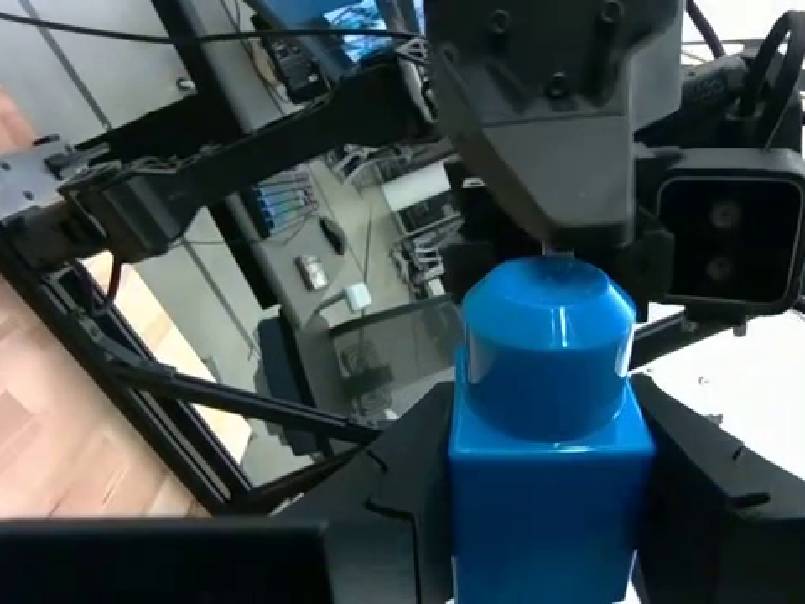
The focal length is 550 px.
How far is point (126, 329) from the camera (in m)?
0.589
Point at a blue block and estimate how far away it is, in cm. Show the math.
Location: (550, 445)
Edges: (451, 430), (646, 430)
Apparent span = 646 - 451 = 195 px
Actual span ≈ 2.9 cm
Distance = focal length × actual span / apparent span = 550 × 2.9 / 195 = 8.2 cm
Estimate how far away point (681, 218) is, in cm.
17.7
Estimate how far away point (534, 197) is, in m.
0.080
